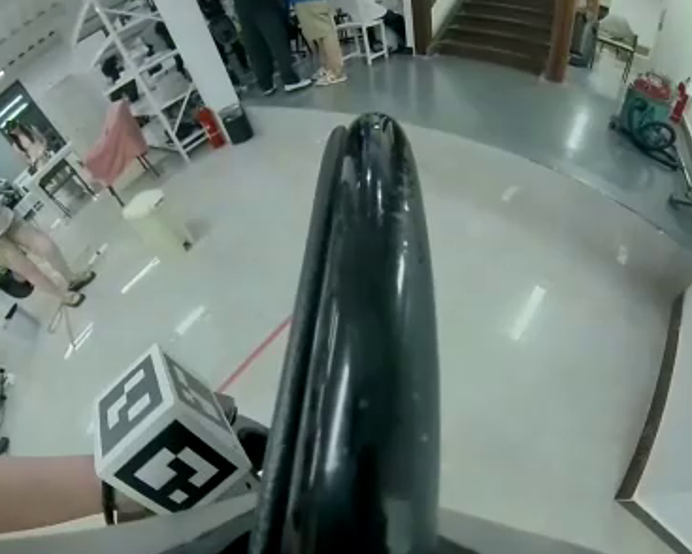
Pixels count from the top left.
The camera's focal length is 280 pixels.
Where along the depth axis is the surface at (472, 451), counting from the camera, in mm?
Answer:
789 mm.
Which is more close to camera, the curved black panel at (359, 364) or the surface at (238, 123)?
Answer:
The curved black panel at (359, 364).
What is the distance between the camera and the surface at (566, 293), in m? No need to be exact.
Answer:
1.12 m.
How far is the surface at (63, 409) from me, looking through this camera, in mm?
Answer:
1110 mm.
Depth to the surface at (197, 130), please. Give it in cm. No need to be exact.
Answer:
275 cm.
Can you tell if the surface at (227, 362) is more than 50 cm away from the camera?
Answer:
Yes.
